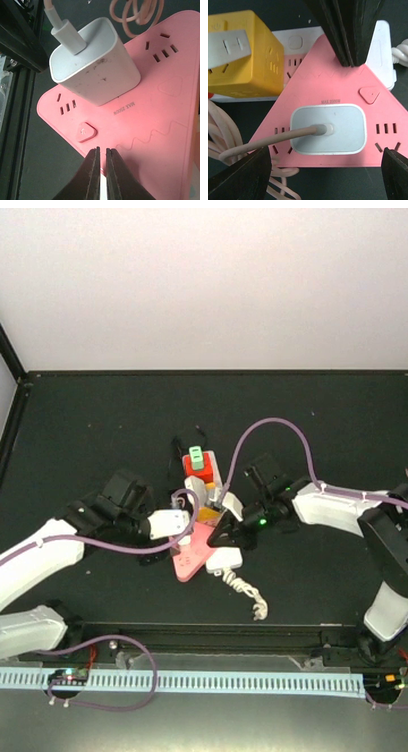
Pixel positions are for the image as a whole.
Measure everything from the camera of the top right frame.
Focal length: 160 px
(1) What's the depth of the pink triangular socket block @ (369, 120) in this frame? In m, please.
Solution: 0.128 metres.
(2) What's the depth of the white plug @ (329, 129) in this frame? In m, please.
Solution: 0.086 metres.
(3) What's the depth of the yellow cube socket @ (264, 74) in this frame? In m, please.
Solution: 0.136 metres.
(4) What's the depth of the long white power strip @ (381, 45) in this frame? In m, please.
Solution: 0.169 metres.
(5) How much higher or lower than the tool line is the yellow cube socket @ (264, 74), as seen by the wrist camera? In m, please.
Solution: Up: 0.033 metres.
(6) Is the long white power strip @ (381, 45) on the left or right of the gripper as seen in the photo?
Solution: Right.
(7) lateral offset of the yellow cube socket @ (264, 74) from the gripper fingers? In m, please.
Solution: Left: 0.052 metres.
